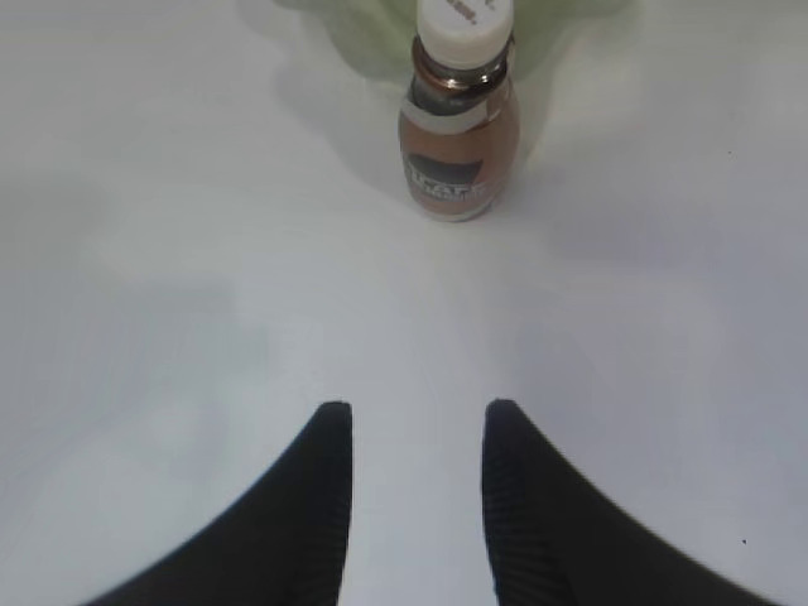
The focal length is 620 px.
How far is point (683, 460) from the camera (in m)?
0.329
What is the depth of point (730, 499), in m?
0.324
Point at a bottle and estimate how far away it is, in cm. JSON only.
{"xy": [458, 120], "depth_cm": 25.1}
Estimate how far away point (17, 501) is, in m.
0.350
